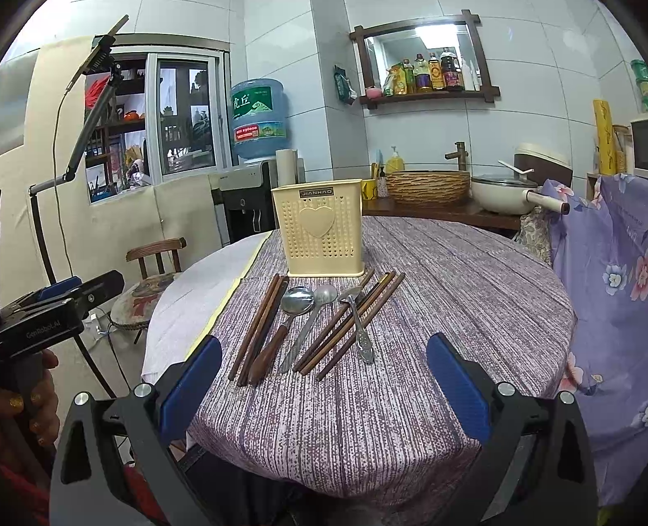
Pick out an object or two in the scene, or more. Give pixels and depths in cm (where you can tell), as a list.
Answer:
- purple striped cloth (447,310): 29.0 cm
- wooden-handled spoon (286,323): 30.6 cm
- floral-covered chair (612,261)
- cream perforated utensil holder (319,228): 39.8 cm
- counter (442,209): 87.0 cm
- small metal spoon (358,323): 28.5 cm

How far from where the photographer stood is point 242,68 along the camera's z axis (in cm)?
110.0

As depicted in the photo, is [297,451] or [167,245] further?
[167,245]

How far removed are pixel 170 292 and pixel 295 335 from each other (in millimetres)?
304

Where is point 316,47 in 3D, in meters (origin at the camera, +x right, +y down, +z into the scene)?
(-0.034, -1.013, 0.879)

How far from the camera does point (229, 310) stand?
0.349m

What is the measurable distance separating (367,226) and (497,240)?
0.367m

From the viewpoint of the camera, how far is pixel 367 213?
102.2 cm

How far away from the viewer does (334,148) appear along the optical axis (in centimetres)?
109.4

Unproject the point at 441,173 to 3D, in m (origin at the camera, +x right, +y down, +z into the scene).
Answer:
(0.439, -0.334, 0.837)

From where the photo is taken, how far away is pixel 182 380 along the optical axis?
73mm

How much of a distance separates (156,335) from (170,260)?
2.373 feet

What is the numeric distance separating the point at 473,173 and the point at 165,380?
4.568 ft

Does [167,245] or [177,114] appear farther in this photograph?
[177,114]

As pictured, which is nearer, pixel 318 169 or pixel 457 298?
pixel 457 298

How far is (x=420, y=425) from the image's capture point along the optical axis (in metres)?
0.152

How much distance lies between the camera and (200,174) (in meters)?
1.071

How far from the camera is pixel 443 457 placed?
12.5 cm
